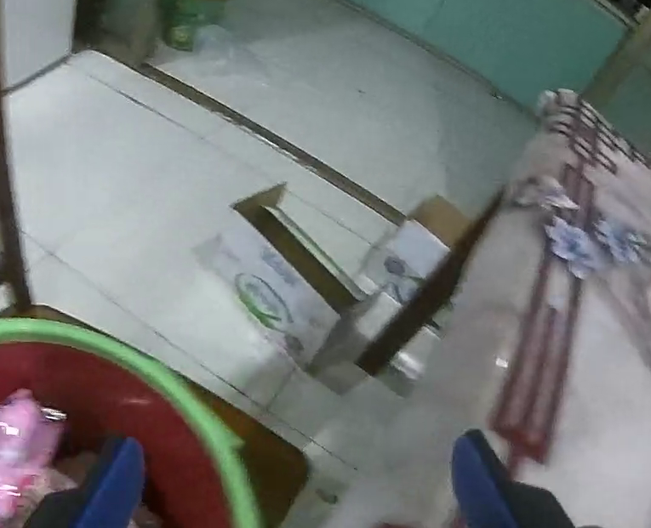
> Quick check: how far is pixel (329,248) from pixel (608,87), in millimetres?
About 811 mm.
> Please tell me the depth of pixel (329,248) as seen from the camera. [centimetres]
The camera is 136.3 cm from pixel (329,248).
